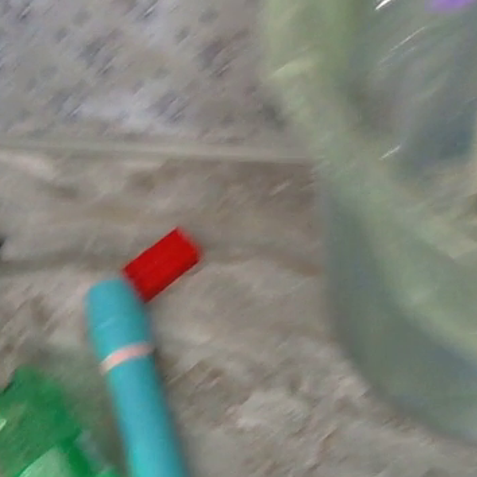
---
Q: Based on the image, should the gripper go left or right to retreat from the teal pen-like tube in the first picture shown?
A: right
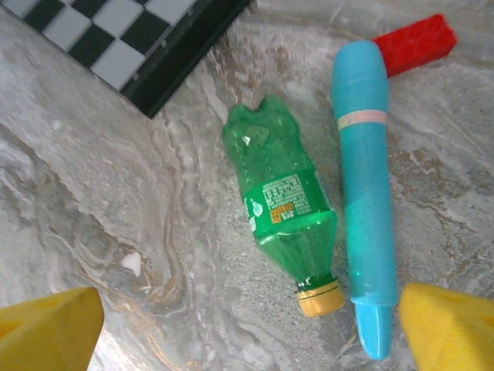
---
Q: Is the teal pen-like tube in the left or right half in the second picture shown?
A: right
